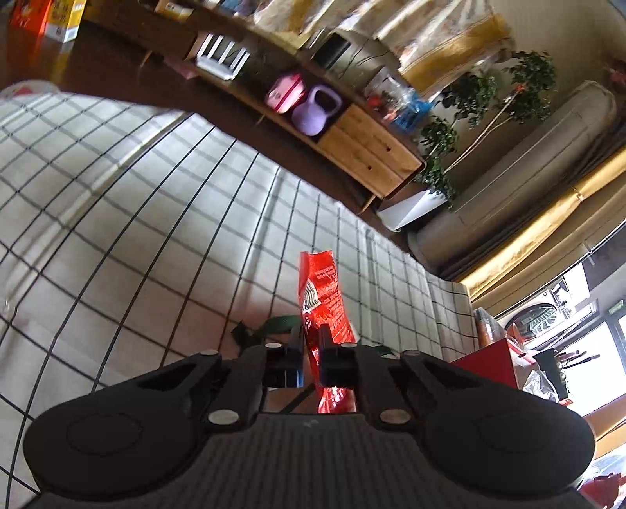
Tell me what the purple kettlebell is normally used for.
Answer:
Strength training and exercise.
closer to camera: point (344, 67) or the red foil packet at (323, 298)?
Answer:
The red foil packet at (323, 298).
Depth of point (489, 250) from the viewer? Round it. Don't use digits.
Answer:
One hundred forty-nine centimetres.
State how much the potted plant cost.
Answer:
The photo can't show what the plant cost.
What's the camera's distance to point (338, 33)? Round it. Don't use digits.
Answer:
One hundred twenty-one centimetres.
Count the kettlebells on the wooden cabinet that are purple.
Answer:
There is one purple kettlebell.
